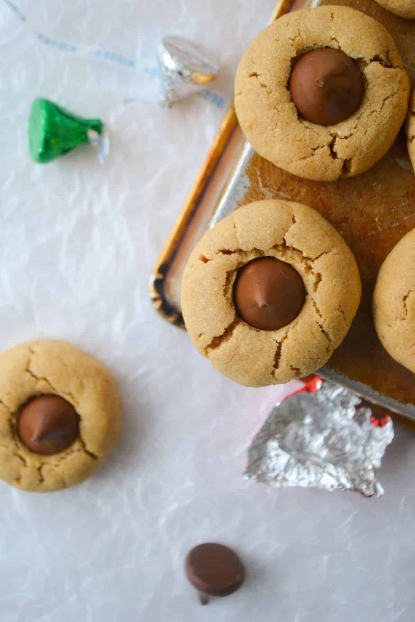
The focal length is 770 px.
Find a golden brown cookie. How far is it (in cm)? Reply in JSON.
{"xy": [292, 248], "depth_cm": 22.8}
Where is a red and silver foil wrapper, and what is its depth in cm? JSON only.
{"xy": [320, 443], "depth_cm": 26.6}
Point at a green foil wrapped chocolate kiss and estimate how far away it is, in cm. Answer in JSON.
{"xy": [58, 130], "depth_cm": 25.7}
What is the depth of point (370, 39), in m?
0.23
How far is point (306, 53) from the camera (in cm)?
22.6
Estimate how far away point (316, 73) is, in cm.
21.7
